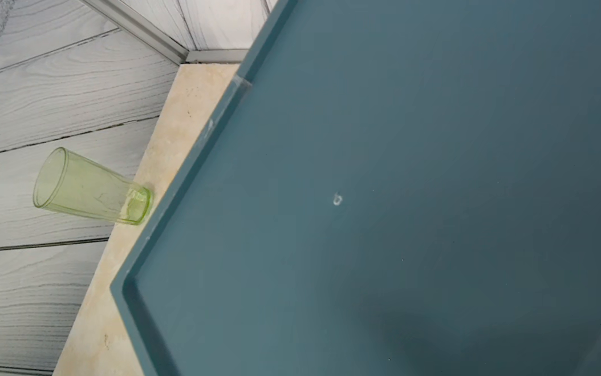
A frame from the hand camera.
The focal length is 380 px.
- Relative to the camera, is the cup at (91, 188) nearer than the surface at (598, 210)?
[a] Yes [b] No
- b
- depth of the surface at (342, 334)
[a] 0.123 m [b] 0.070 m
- a
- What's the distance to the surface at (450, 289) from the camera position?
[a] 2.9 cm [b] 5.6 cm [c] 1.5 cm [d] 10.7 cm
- d
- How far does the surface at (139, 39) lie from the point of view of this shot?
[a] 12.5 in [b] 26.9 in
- b
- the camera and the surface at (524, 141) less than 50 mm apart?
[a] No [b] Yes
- a
